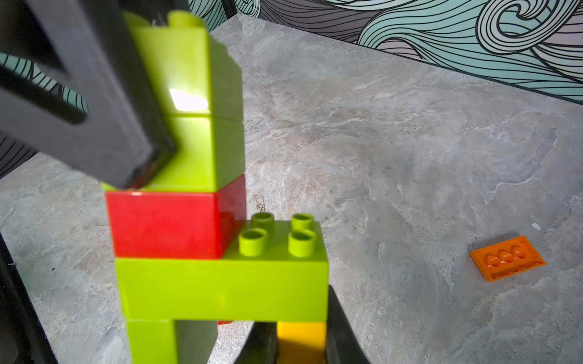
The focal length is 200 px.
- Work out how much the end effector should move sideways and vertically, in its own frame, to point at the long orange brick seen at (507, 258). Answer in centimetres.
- To center the long orange brick seen at (507, 258) on the tool axis, the gripper moves 24.4 centimetres right and 9.5 centimetres down.
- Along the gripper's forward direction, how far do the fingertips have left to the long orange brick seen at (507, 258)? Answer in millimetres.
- The forward distance from the fingertips along the gripper's pointing direction to the long orange brick seen at (507, 258) is 114 millimetres.
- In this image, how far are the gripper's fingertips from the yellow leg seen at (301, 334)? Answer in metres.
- The straight-line distance between the gripper tips and the yellow leg seen at (301, 334) is 0.028 metres.
